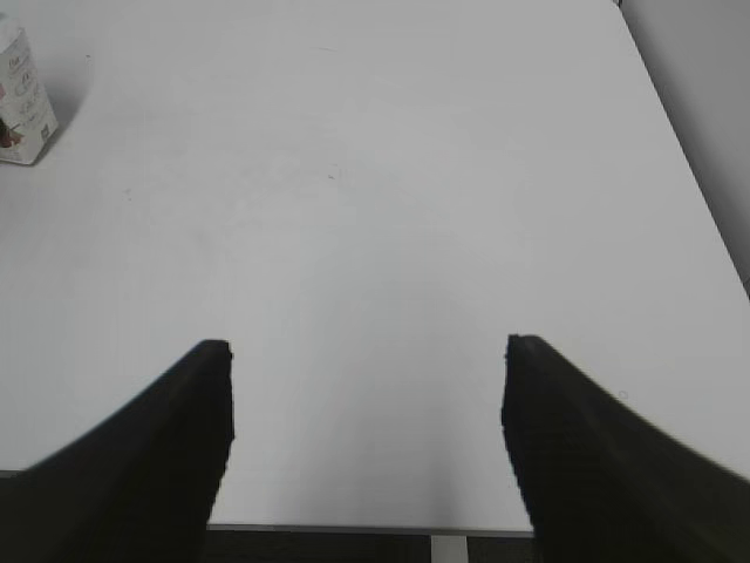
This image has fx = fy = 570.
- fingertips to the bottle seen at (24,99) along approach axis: 13.0 in.
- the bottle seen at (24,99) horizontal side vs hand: Left.
